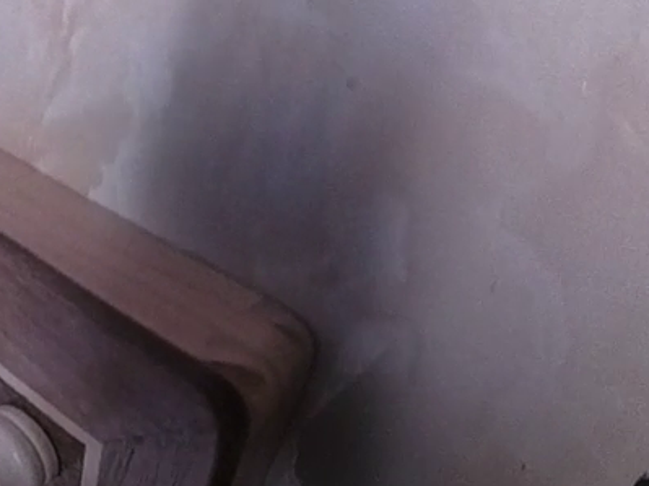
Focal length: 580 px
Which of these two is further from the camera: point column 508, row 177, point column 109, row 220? point column 109, row 220
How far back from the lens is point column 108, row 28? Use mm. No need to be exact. 87
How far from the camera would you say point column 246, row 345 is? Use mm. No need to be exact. 77
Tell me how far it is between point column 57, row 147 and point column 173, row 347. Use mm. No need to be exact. 51
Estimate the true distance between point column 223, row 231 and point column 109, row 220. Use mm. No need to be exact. 21
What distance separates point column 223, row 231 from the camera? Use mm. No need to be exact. 90
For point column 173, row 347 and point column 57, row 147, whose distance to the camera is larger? point column 57, row 147
